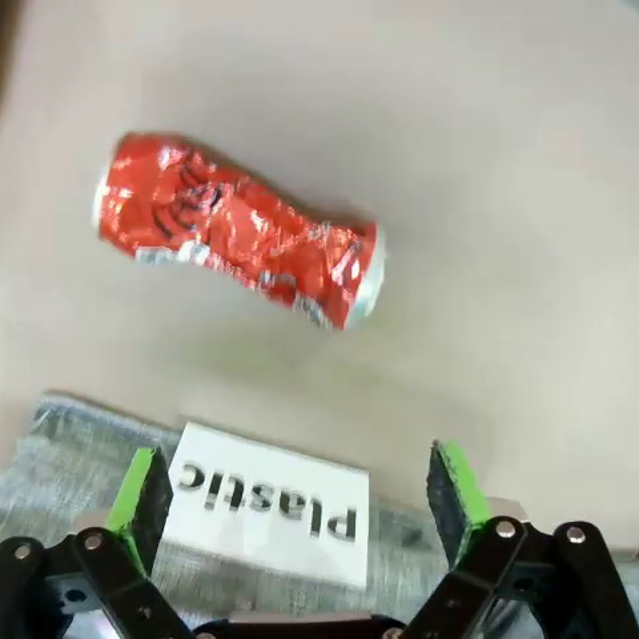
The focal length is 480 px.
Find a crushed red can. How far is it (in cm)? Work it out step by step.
Location: (172, 203)
Edges: (105, 174), (377, 295)
Apparent span = sqrt((377 - 105)**2 + (295 - 174)**2) = 298 px
Actual span ~ 12.4 cm
Depth = focal length * actual span / apparent span = 480 * 12.4 / 298 = 20.0 cm
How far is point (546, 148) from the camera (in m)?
0.217
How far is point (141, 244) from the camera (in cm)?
20.0
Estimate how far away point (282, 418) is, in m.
0.266
